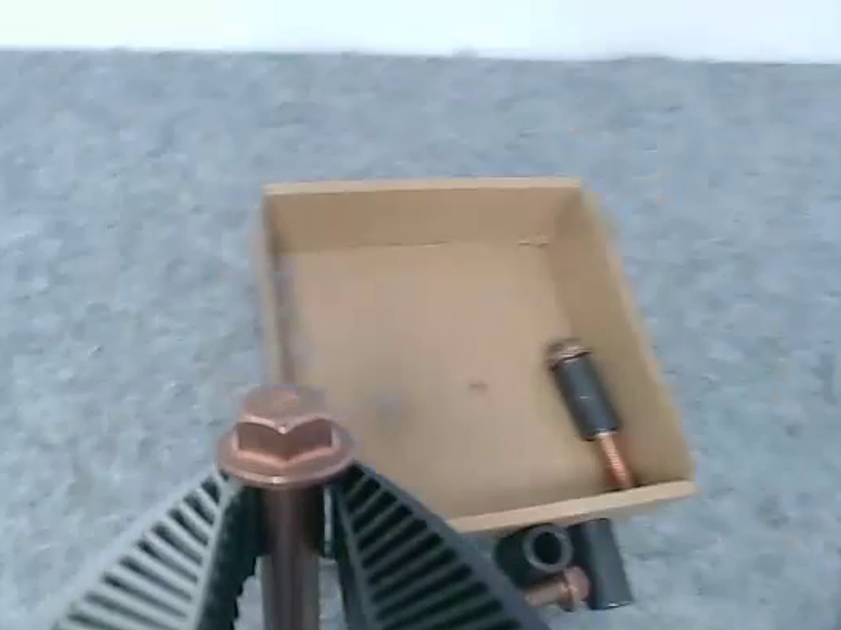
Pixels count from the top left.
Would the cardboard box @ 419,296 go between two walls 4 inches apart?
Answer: No
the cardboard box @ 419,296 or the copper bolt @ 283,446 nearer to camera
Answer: Of the cardboard box @ 419,296 and the copper bolt @ 283,446, the camera is closer to the copper bolt.
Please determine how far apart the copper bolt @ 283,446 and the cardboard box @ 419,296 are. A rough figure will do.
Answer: Between the copper bolt @ 283,446 and the cardboard box @ 419,296, the distance is 26 centimeters.
